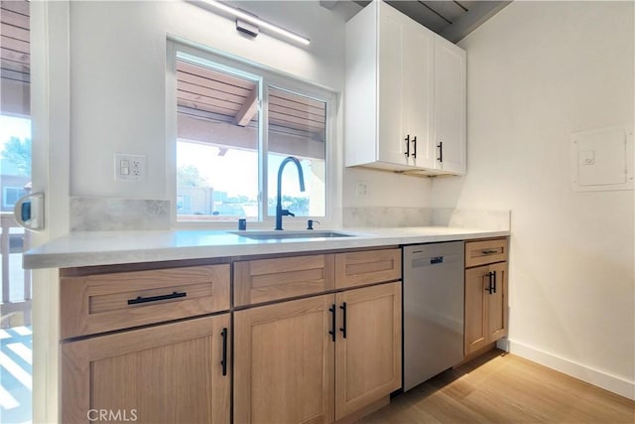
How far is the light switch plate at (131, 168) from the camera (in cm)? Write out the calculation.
Endpoints: (114, 166), (145, 166)
Actual size ≈ 14.8 cm
Size in pixels = 145 − 114 = 31 px
Focal length ≈ 290 px
Depth = focal length × actual size / size in pixels = 290 × 14.8 / 31 = 138.5 cm
